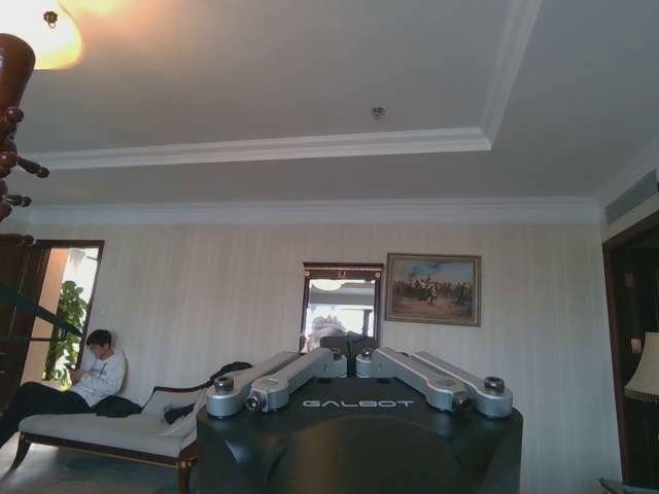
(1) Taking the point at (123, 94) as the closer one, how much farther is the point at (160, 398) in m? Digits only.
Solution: 1.19
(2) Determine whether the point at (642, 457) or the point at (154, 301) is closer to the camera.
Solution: point at (642, 457)
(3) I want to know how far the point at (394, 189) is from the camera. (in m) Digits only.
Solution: 3.52
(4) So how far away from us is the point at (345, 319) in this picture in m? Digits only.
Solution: 3.55
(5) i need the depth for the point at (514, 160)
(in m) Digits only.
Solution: 2.84
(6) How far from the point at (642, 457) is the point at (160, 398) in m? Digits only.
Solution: 3.89
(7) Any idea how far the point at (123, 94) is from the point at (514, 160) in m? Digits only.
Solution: 2.68
